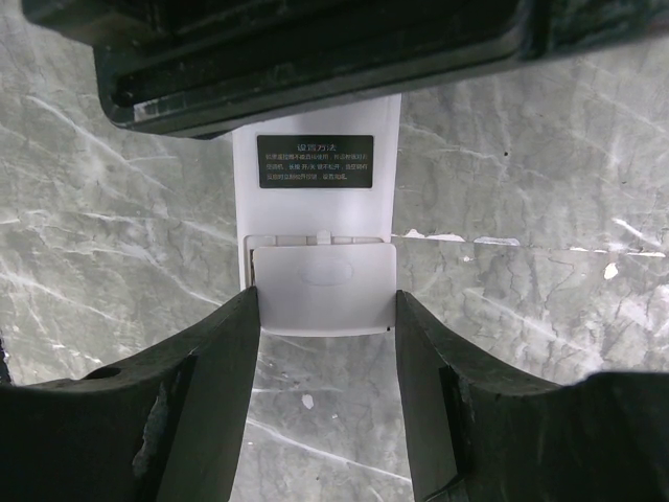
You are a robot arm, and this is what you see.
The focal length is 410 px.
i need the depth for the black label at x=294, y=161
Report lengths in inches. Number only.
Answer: 5.1
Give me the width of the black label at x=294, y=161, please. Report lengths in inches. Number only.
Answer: 0.6
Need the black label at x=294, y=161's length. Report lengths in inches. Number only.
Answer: 1.4
